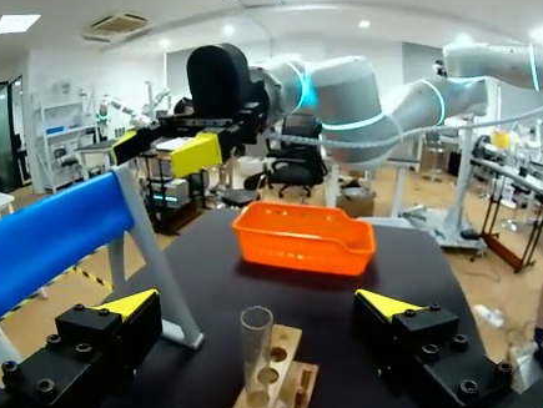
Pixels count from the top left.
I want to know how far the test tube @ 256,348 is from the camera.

0.161 m

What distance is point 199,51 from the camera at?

0.242 m

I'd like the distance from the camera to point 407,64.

4.226 m

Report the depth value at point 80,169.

3.532 m

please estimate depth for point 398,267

0.540 m

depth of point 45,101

2.950 m

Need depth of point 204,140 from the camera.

0.193 m

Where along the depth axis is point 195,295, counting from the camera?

0.461 m

